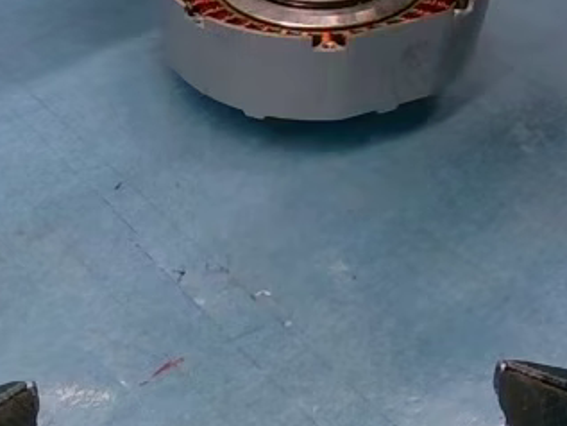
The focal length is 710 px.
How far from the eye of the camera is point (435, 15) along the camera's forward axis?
0.184 meters

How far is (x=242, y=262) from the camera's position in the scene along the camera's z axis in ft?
0.567

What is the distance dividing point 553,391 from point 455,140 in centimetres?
11.9

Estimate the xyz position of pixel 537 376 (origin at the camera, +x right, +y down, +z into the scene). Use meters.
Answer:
(0.034, 0.022, 0.098)

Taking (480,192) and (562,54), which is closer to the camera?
(480,192)

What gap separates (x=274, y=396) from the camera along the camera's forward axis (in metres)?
0.149

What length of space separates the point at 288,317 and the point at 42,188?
0.256 feet

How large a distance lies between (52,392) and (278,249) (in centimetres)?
6.4

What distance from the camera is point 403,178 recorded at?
19.3cm

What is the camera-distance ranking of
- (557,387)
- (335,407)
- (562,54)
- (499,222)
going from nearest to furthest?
(557,387) → (335,407) → (499,222) → (562,54)

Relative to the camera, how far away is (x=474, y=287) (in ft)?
0.556

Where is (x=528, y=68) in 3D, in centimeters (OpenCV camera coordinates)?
(7.1, -4.2, 22.4)

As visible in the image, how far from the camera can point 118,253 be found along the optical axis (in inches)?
6.83

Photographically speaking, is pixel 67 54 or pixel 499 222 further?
pixel 67 54

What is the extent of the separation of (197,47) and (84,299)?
0.075 m

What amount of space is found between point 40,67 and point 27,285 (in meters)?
0.091

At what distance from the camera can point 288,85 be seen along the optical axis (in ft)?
0.613

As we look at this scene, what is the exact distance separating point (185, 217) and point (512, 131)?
9.4cm

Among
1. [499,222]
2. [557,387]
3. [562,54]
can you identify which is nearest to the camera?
[557,387]

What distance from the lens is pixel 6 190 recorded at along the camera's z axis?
0.618 feet

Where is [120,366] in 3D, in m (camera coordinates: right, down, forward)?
(-0.036, 0.034, 0.152)

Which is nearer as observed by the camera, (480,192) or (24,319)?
(24,319)

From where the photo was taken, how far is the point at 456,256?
6.92 inches
